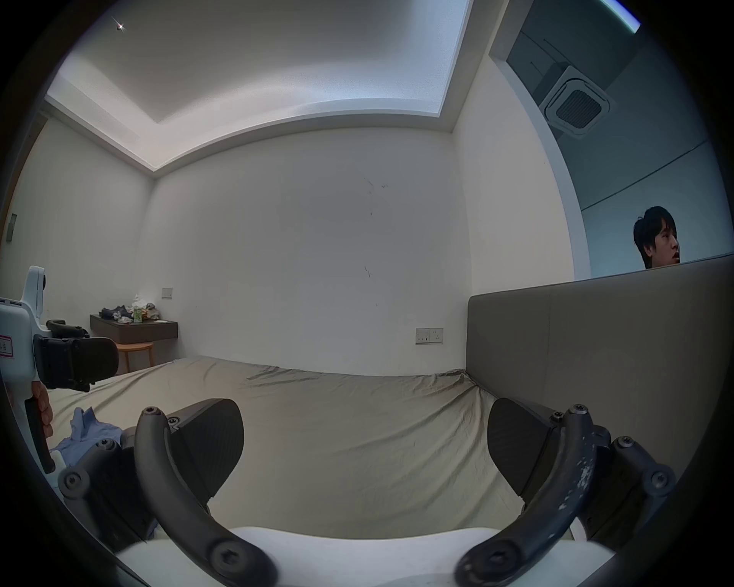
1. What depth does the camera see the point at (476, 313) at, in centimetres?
112.8
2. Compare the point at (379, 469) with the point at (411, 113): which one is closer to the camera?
point at (379, 469)
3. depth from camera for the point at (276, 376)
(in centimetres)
115.1
